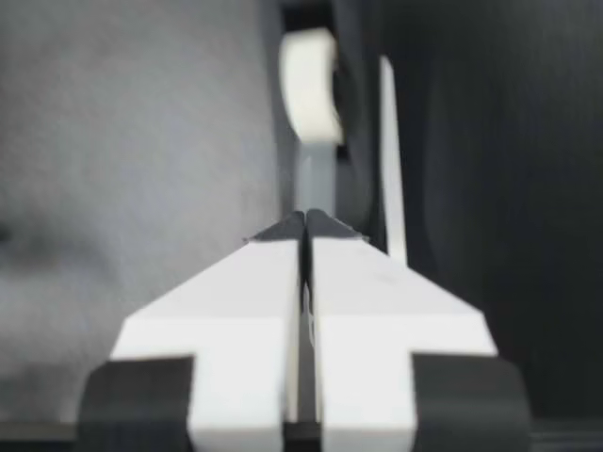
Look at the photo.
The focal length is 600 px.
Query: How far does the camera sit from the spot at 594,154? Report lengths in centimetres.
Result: 30.1 centimetres
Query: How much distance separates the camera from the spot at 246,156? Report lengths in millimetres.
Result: 365 millimetres
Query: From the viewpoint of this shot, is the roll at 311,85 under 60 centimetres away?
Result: yes
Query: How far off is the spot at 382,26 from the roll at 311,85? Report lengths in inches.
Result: 2.8 inches
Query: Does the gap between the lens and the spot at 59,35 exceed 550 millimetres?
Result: no
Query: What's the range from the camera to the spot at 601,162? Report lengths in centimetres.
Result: 30.0 centimetres
